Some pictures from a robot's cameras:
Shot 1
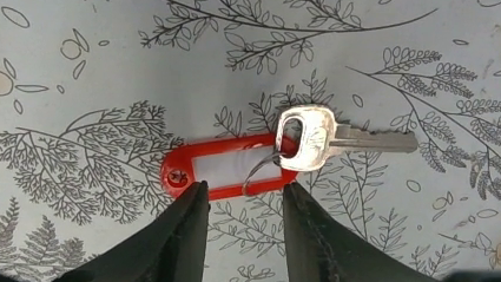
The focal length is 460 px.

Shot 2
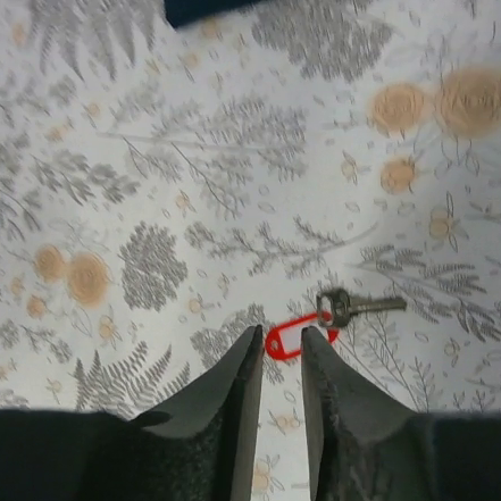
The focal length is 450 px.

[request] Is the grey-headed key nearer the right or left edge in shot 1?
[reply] right
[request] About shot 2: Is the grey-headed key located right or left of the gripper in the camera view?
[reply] right
